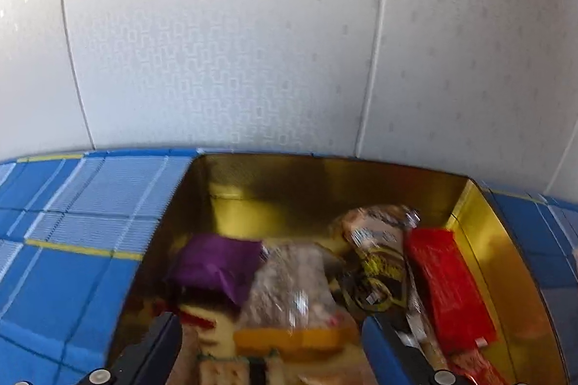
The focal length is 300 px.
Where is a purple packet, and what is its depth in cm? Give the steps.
Pixel: (212, 261)
Endpoints: (207, 289), (226, 237)
Apparent size = sqrt((226 - 207)**2 + (289 - 237)**2) = 55 px
Physical size ~ 3.8 cm
Depth = focal length * physical size / apparent size = 300 * 3.8 / 55 = 20.7 cm
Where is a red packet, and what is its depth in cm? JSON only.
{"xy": [463, 325], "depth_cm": 18.2}
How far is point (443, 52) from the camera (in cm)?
26.5
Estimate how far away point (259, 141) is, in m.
0.380
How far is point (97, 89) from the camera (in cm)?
32.2
